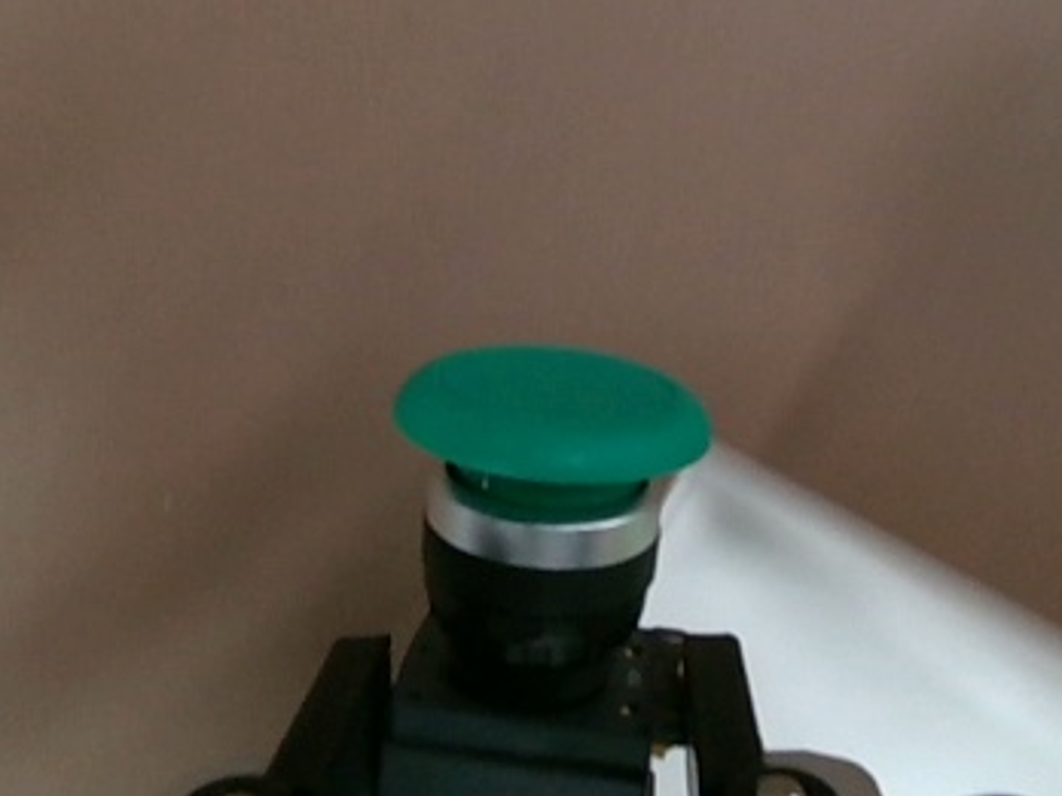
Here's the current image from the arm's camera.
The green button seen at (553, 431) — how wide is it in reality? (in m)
Looks like 0.037m.
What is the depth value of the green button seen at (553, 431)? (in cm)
13.8cm, roughly.
